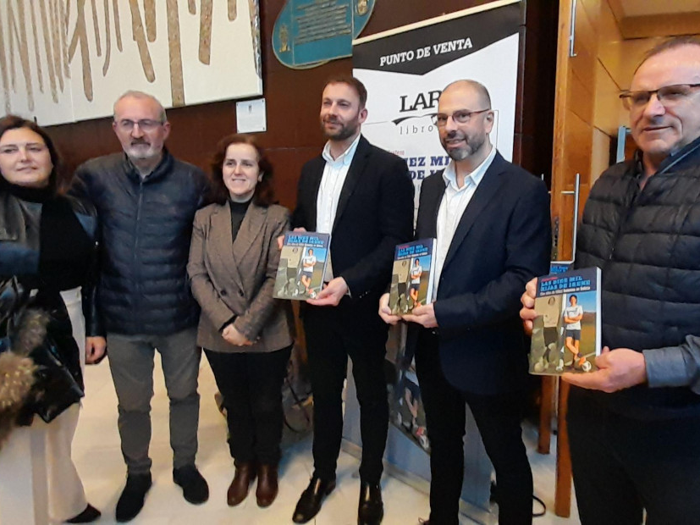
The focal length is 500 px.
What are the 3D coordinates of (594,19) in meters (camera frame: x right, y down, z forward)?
(1.08, -1.08, 2.24)

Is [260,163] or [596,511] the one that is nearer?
[596,511]

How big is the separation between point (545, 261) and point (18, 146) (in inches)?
65.0

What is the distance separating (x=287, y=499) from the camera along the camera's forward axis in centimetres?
211

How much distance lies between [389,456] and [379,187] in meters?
1.32

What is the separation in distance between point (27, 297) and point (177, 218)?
60 centimetres

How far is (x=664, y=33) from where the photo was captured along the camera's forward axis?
4.79 m

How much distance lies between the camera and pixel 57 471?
6.15 ft

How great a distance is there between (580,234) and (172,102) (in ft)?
11.1

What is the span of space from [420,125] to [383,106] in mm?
234

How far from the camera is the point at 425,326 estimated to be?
147cm

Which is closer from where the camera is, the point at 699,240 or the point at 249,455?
the point at 699,240

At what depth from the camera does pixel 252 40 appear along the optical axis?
319 centimetres

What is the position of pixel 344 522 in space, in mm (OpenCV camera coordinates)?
(-25, 1023, 1951)

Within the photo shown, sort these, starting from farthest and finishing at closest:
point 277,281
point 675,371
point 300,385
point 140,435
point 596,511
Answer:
point 300,385, point 140,435, point 277,281, point 596,511, point 675,371

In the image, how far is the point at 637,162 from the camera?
115 centimetres

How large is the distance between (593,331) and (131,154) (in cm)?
161

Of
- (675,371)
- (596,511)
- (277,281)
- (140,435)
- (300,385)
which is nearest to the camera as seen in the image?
(675,371)

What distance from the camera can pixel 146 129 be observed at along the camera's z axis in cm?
179

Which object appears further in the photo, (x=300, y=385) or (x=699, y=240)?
(x=300, y=385)

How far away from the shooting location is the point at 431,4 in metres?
2.31

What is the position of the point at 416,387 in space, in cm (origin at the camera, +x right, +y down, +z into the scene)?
(29, 54, 214)

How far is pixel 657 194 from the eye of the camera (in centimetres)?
105
